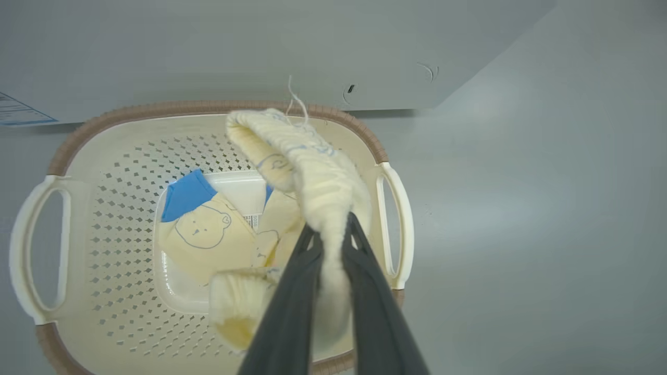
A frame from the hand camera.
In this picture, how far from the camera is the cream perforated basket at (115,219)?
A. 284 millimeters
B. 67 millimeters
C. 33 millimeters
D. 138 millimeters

A

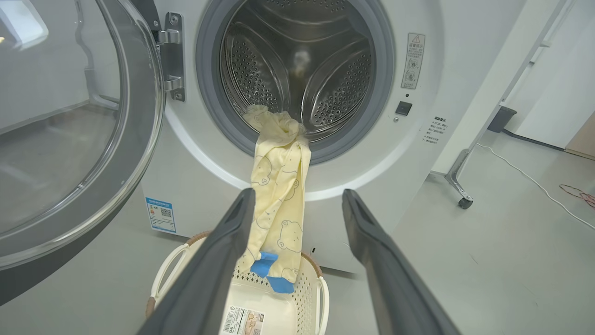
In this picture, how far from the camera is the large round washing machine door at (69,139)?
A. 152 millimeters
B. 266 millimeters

B

